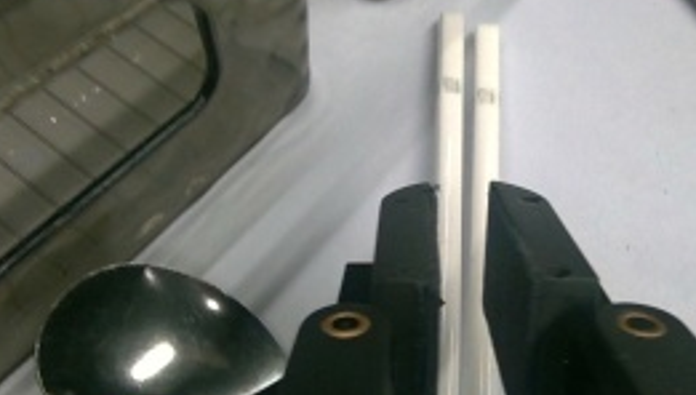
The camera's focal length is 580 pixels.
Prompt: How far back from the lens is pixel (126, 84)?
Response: Around 16.4 centimeters

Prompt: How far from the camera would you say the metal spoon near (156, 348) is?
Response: Around 11.8 centimeters

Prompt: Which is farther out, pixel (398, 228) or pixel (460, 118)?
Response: Pixel (460, 118)

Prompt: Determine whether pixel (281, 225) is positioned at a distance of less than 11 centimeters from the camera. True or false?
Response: False

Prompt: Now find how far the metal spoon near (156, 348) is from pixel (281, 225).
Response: Around 4.3 centimeters

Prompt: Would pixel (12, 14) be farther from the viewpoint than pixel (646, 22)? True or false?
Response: False

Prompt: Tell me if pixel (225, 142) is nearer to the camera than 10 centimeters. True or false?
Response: False

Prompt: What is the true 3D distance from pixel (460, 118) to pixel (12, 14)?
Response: Around 10.8 centimeters

